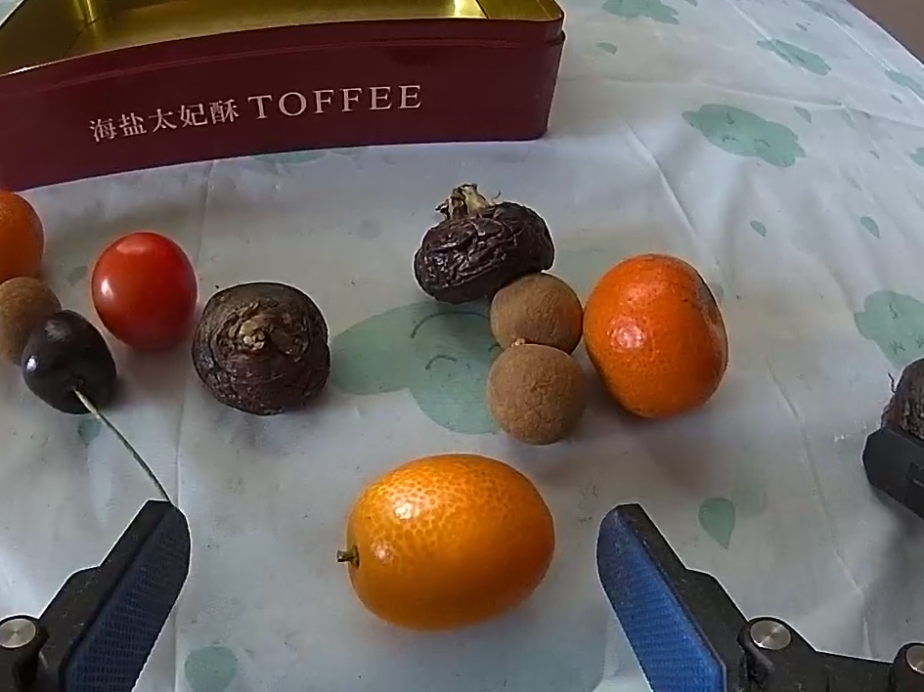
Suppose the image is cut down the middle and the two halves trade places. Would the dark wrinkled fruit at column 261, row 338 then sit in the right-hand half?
yes

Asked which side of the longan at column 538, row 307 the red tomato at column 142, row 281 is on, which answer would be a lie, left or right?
right

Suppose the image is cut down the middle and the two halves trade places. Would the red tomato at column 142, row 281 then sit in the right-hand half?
yes

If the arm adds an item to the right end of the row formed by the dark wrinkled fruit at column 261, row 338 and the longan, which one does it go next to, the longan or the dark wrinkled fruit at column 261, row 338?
the longan

